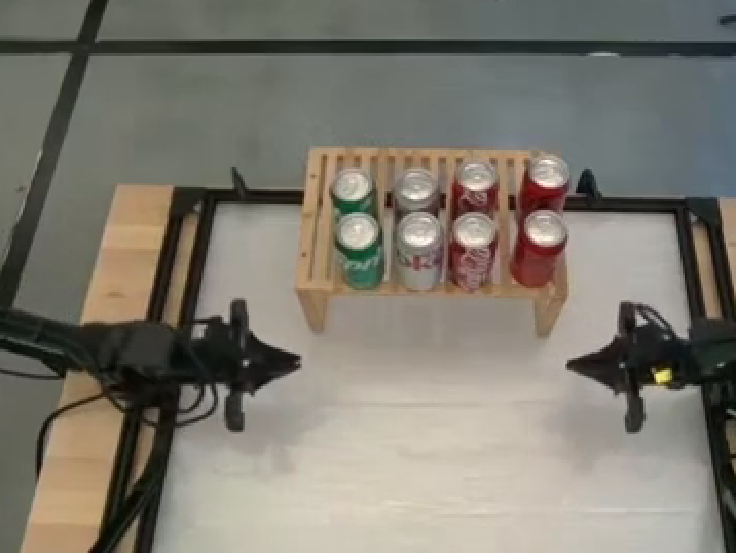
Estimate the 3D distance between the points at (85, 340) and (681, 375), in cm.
79.4
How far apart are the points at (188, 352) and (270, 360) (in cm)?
11.1
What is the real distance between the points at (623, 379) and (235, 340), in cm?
54.0
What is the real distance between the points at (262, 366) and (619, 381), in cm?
48.7
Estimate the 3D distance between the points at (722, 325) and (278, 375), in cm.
58.7
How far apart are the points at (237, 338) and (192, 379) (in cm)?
8.1
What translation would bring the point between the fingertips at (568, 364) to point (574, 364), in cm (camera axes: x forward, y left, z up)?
-0.9, -0.7, 0.1
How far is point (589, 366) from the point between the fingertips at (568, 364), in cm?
3.1
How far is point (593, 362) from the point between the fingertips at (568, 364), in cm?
3.5
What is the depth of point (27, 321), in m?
0.863
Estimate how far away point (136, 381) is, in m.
0.913
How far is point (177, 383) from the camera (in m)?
0.876
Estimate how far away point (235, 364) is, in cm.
88.6
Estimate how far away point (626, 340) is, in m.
0.915
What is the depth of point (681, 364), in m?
0.877
